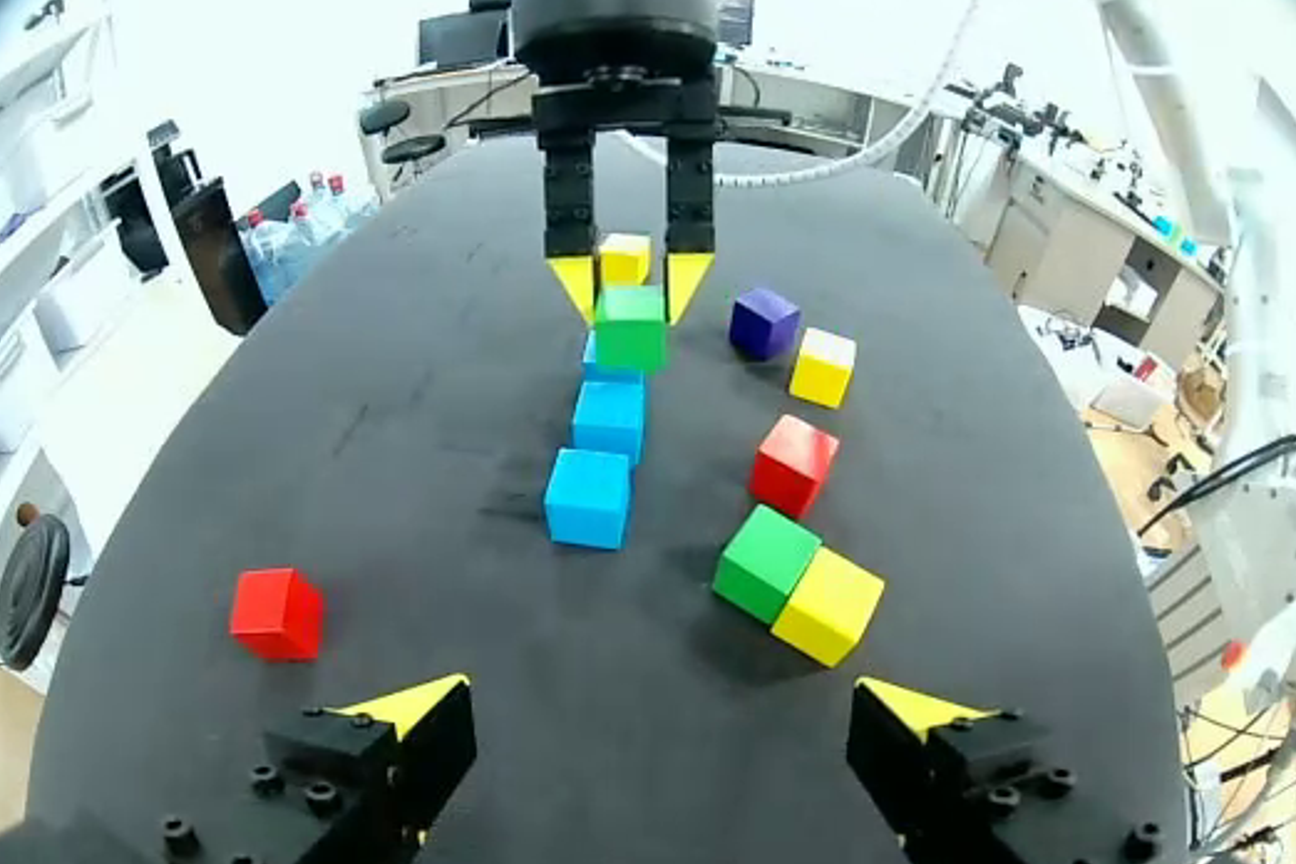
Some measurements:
Input: To pick up the blue cube at x=589, y=485, how wide is it across (mm)?
Output: ~33 millimetres
Input: What gripper opening do I need for the green cube at x=770, y=552 (mm)?
Output: ~29 millimetres
Input: For the blue cube at x=589, y=485 and the yellow cube at x=830, y=607, which is farther from the camera?
Output: the blue cube
